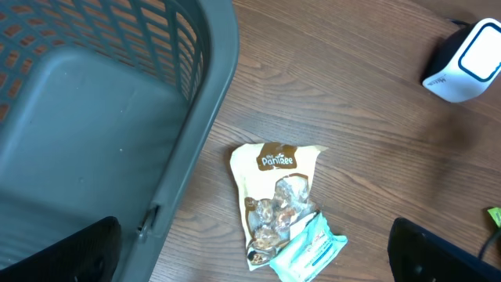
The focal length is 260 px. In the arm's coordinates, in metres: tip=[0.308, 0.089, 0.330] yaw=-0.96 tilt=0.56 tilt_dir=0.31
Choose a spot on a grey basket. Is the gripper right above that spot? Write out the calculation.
Grey basket: at (188, 117)
Spot straight below the gripper: (214, 176)
Error right in the image ~ -0.027 m
Error up in the image ~ 0.053 m
Image right, in the arm's axes = (cos(yaw), sin(yaw)) = (cos(-0.96), sin(-0.96)) = (0.574, -0.819)
Image up, in the arm's axes = (-sin(yaw), cos(yaw)) = (0.819, 0.574)
Move = error right * image right + error up * image up = -0.027 * (0.574, -0.819) + 0.053 * (0.819, 0.574) = (0.028, 0.053) m
Target = tip + move = (0.308, 0.089) + (0.028, 0.053) = (0.336, 0.142) m
Length of the move = sqrt(0.028**2 + 0.053**2) = 0.060 m
Lined up (within 0.02 m)? 0.060 >= 0.02, so no
